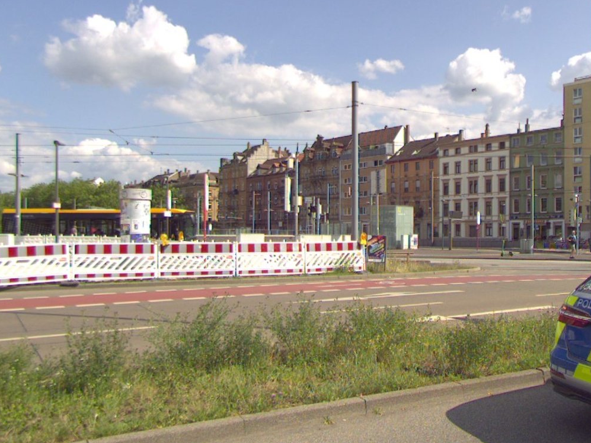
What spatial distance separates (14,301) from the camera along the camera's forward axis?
12221 millimetres

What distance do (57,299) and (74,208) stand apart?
92.7 ft

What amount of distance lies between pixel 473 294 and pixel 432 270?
6.39 m

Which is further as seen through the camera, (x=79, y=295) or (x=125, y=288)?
(x=125, y=288)

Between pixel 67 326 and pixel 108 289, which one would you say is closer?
pixel 67 326

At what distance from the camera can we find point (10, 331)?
897cm

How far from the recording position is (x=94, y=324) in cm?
946

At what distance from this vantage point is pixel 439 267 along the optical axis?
66.4 feet

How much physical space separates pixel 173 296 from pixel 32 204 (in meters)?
30.3

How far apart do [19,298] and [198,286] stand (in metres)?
3.78

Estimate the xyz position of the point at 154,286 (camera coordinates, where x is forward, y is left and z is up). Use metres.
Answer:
(14.53, 3.34, -1.51)

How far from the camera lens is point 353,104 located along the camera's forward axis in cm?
2298

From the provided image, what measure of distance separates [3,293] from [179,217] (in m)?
24.5

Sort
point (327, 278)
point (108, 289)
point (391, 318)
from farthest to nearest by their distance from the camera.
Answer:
point (327, 278) → point (108, 289) → point (391, 318)

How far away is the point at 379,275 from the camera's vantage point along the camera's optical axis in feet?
59.0

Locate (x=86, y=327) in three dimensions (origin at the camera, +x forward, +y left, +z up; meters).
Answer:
(9.17, 3.09, -1.52)

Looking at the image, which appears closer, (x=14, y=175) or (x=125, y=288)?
(x=125, y=288)

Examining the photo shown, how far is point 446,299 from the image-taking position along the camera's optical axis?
1197cm

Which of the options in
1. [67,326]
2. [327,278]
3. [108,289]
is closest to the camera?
[67,326]

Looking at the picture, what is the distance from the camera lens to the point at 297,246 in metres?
18.0

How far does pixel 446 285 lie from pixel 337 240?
4.93 metres

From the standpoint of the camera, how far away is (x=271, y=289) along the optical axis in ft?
45.0

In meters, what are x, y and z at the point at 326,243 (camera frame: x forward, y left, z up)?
(18.48, -1.01, -0.68)
